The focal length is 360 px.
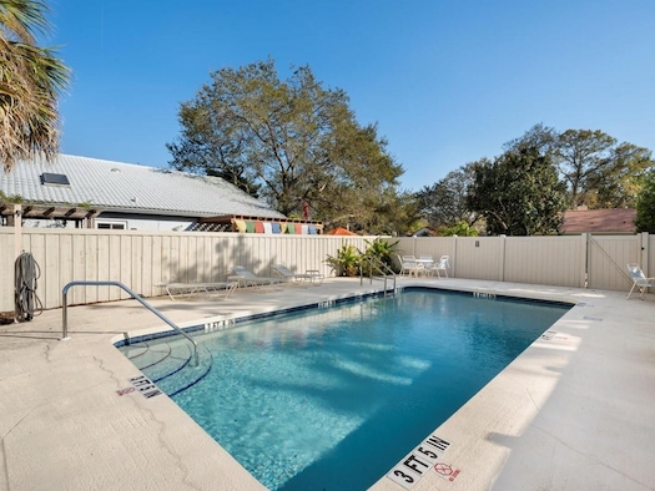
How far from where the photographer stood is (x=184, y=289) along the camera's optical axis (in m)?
9.01

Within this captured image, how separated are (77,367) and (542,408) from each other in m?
4.63

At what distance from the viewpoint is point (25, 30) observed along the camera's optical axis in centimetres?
504

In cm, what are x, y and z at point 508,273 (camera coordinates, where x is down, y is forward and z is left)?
(98, 1274, -642)

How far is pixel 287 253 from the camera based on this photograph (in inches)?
472

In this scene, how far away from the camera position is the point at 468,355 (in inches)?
219

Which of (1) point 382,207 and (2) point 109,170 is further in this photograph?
(1) point 382,207

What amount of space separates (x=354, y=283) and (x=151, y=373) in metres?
8.18

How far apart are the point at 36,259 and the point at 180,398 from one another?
5064 mm

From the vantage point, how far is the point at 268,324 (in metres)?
7.00

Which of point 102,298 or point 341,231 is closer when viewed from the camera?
point 102,298

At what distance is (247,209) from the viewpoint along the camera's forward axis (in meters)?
17.9

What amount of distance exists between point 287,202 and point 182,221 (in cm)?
875

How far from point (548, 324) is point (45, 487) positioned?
8.34 metres

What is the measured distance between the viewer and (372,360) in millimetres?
5233

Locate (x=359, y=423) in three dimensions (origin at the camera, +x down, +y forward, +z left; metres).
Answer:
(1.74, 3.51, -0.32)

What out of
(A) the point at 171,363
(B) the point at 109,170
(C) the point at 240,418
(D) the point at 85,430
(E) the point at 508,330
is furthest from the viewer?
(B) the point at 109,170

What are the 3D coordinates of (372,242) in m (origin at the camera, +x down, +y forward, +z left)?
(-0.14, 14.69, -1.85)

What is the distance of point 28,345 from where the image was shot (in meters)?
4.51

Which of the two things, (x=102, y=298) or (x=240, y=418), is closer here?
(x=240, y=418)

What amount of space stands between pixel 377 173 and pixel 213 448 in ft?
72.4

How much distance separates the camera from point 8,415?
2794 mm

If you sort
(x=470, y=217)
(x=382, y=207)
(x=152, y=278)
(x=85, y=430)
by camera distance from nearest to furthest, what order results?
(x=85, y=430) → (x=152, y=278) → (x=382, y=207) → (x=470, y=217)
